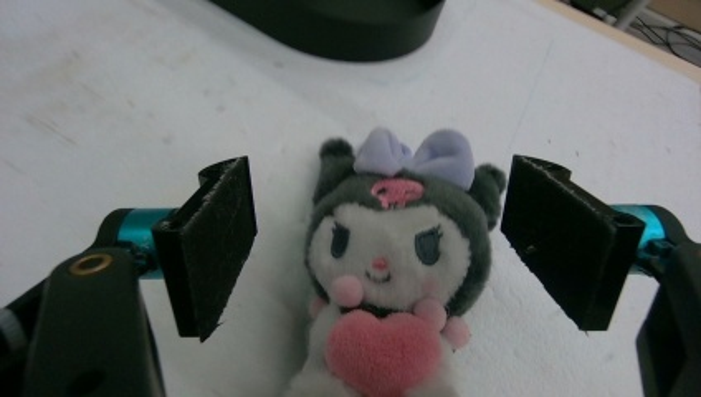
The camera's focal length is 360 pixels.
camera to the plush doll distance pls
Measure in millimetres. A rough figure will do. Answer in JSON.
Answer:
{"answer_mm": 111}
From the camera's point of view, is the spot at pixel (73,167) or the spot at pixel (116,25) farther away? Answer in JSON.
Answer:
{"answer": "spot at pixel (116,25)"}
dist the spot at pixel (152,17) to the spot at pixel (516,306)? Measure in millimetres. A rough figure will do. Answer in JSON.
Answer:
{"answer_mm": 264}
